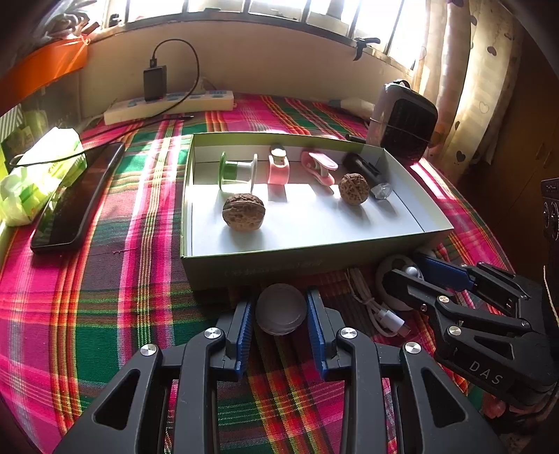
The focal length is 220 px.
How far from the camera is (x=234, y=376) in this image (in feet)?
0.21

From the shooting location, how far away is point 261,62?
377 mm

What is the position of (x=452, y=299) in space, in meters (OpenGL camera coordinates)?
(0.100, -0.036, -0.090)

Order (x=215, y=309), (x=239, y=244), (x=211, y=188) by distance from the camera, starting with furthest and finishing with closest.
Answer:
(x=211, y=188) > (x=239, y=244) > (x=215, y=309)

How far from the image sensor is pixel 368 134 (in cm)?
29.6

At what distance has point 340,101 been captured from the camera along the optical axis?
0.45m

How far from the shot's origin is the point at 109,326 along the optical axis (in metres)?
0.09

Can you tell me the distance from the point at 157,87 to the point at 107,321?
1.247ft

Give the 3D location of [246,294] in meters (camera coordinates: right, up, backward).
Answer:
(-0.017, -0.030, -0.109)

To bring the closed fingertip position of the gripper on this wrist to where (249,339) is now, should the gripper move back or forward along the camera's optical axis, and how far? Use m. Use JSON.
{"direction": "back", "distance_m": 0.042}

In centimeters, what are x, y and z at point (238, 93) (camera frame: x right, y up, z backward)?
(-9.7, 34.2, -42.2)

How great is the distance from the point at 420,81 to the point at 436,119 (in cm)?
29.4

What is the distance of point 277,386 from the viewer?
96mm

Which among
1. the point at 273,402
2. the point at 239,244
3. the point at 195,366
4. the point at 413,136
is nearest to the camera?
the point at 195,366

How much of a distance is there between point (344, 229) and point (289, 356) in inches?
4.54

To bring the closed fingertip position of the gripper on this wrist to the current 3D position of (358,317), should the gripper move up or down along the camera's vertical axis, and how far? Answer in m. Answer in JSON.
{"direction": "down", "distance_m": 0.019}

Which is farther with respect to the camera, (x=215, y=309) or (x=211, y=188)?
(x=211, y=188)

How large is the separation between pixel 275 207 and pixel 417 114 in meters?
0.28

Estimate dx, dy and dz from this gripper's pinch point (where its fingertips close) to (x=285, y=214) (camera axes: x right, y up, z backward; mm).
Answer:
(6, 54, -47)

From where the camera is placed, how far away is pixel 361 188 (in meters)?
0.19

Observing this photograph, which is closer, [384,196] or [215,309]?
[215,309]

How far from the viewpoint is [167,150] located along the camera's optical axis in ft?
0.71

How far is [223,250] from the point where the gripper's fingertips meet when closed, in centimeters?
4.7

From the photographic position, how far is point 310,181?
0.22 meters

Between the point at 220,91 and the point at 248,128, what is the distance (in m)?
0.16

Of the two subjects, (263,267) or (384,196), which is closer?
(263,267)

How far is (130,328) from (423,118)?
16.60 inches
